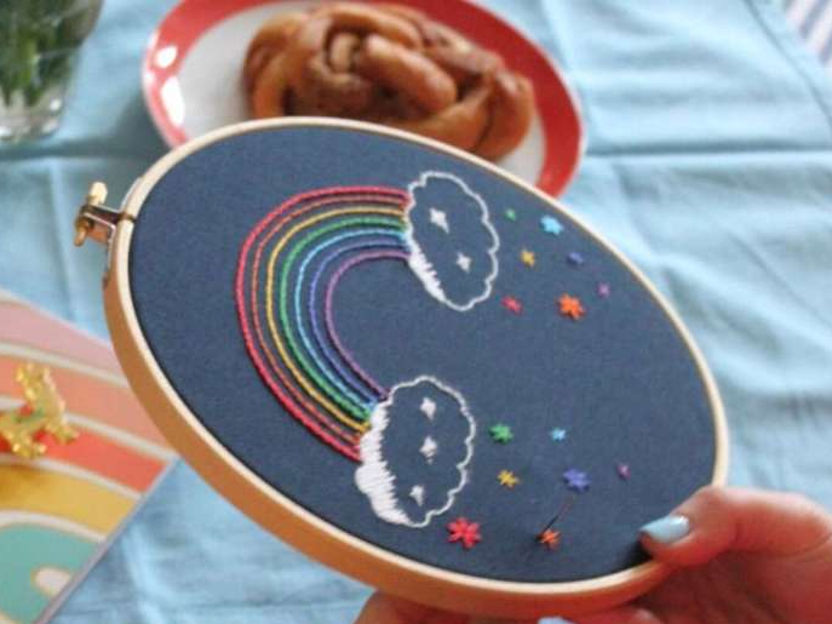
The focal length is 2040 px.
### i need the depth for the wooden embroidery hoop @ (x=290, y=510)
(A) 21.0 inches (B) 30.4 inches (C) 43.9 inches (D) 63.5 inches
(A)

